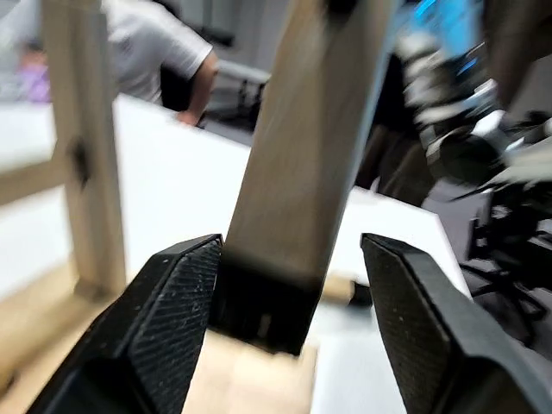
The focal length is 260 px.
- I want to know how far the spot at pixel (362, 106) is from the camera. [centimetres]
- 9.4 centimetres.
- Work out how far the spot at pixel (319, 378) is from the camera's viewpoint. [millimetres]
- 219 millimetres.
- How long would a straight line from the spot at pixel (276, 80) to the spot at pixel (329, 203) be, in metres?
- 0.049 metres.
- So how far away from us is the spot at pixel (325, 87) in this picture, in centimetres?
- 9.4 centimetres.
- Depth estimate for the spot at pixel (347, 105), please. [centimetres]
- 9.4 centimetres.
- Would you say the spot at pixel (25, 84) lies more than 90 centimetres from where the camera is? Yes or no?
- No.
